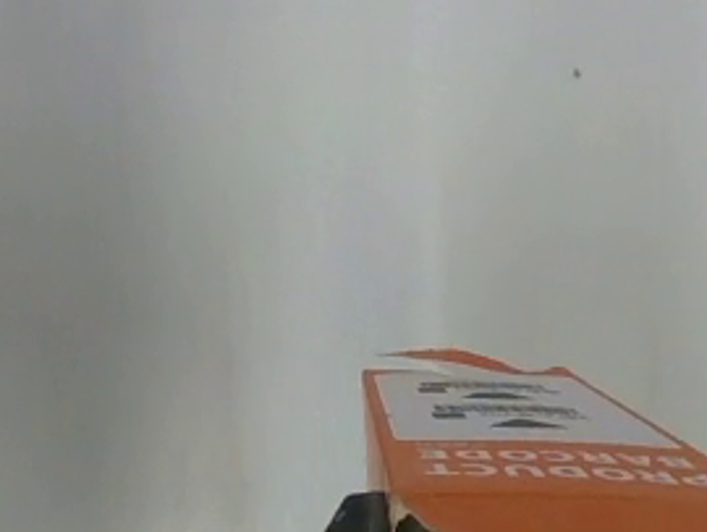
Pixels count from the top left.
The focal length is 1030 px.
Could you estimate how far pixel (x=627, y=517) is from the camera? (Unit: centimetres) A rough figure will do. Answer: approx. 15cm
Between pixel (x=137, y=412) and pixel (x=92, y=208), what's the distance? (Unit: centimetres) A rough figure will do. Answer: approx. 8cm
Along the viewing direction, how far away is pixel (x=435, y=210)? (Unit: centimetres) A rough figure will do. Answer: approx. 41cm
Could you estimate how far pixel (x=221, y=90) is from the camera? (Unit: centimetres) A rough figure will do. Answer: approx. 40cm
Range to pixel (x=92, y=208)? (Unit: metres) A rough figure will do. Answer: approx. 0.38m
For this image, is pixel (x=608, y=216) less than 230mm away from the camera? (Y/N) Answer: N
